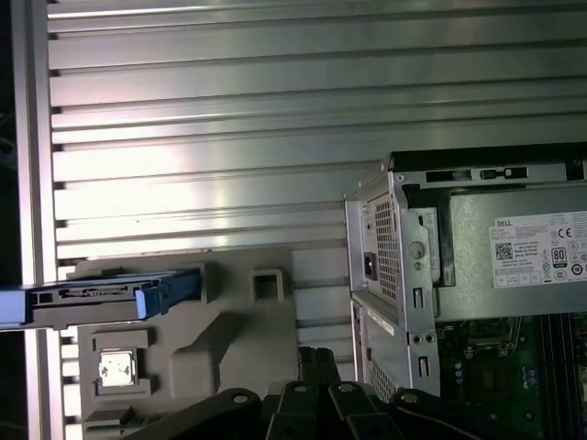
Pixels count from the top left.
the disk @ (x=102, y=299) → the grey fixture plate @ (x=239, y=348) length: 17.8 cm.
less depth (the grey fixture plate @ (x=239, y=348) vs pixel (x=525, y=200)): Pixel (x=525, y=200).
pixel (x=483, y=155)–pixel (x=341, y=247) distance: 18.9 cm.
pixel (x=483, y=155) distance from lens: 21.1 cm.
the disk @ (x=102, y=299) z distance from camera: 21.6 cm.
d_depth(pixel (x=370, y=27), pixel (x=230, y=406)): 28.9 cm.
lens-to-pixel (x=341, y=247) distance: 37.7 cm.
